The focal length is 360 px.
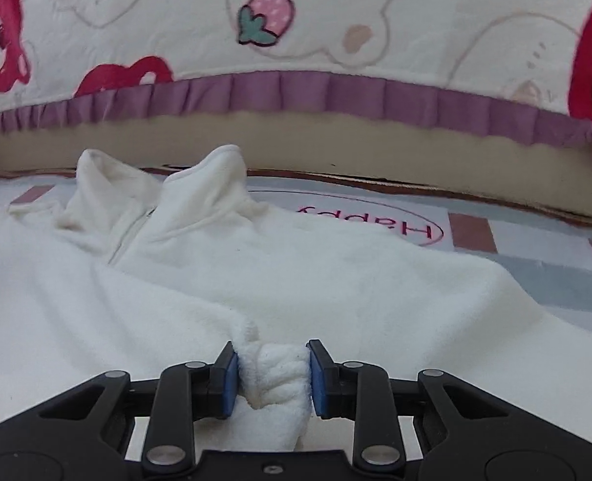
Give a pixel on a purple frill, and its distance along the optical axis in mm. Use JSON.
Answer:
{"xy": [278, 94], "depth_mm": 393}

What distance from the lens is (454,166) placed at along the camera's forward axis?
0.385 metres

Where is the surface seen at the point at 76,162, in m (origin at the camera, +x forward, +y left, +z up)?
(0.534, 0.373, 0.141)

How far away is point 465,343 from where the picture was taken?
0.195 metres

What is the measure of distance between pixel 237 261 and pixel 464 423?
237 millimetres

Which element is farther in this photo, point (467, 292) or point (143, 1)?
point (143, 1)

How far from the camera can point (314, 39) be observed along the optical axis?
35.0cm

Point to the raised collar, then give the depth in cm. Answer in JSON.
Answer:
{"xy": [200, 191], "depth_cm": 31.4}

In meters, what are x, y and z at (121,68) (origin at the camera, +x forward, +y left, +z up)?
(0.418, 0.234, 0.241)

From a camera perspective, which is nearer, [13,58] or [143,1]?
[143,1]

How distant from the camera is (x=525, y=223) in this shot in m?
0.343

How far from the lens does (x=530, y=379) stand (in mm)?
187

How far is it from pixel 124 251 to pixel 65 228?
0.102m

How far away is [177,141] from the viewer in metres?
0.465

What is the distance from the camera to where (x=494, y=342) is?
0.202 metres

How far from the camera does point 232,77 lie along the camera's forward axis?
1.300 feet

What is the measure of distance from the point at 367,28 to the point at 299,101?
114mm

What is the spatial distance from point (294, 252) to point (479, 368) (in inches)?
6.41

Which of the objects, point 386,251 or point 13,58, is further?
point 13,58
